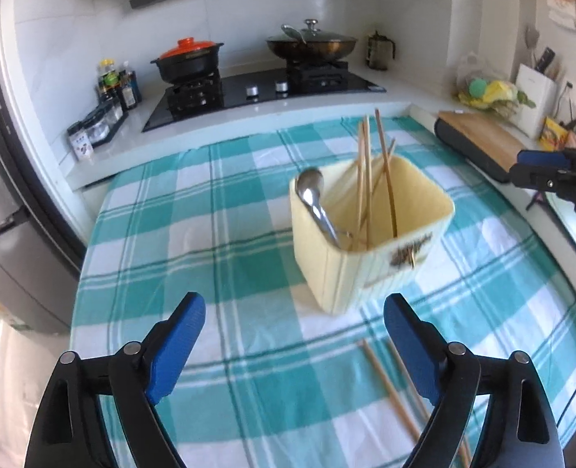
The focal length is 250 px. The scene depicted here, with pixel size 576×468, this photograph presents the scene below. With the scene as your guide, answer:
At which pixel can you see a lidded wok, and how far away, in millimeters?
(312, 44), 594 millimeters

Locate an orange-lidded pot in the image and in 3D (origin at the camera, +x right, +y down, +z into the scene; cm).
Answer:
(188,58), at (-29.8, -51.6, 57.9)

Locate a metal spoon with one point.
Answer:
(316, 202)

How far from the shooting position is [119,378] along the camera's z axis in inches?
2.20

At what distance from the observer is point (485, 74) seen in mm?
533

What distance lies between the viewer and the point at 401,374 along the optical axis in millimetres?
235

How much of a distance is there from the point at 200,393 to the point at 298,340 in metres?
0.13

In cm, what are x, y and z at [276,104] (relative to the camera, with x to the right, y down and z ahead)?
(-3.2, -34.1, 61.2)

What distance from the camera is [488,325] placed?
0.828 ft

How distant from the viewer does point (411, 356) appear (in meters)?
0.08

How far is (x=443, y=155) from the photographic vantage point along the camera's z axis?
52.2cm

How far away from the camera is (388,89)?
0.70m

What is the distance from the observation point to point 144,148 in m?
0.53

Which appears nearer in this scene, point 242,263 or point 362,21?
point 242,263

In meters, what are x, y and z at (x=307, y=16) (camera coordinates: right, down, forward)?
(0.077, -0.943, 0.800)

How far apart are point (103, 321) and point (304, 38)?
0.82m

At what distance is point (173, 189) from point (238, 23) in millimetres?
829

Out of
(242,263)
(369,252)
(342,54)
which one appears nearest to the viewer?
(369,252)

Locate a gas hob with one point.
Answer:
(254, 91)

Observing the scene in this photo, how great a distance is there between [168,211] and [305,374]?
365 millimetres

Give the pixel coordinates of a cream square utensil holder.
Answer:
(375,239)

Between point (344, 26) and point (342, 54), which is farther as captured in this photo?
point (344, 26)
